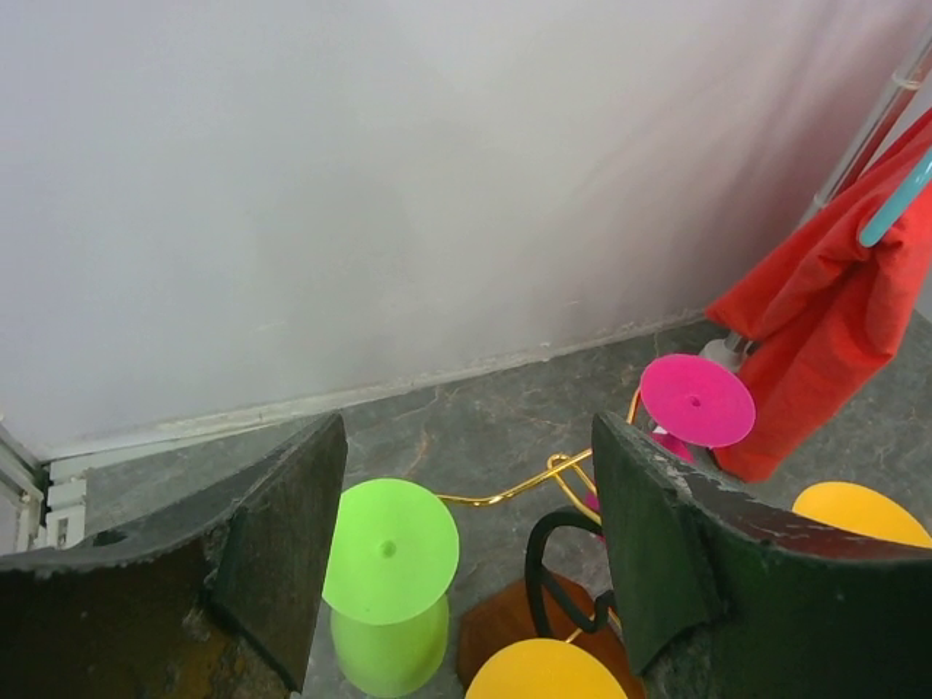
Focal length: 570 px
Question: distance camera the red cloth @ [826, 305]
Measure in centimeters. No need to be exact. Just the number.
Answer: 46

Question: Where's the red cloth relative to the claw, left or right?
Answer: right

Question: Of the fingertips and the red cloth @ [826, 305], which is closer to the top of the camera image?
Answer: the red cloth @ [826, 305]

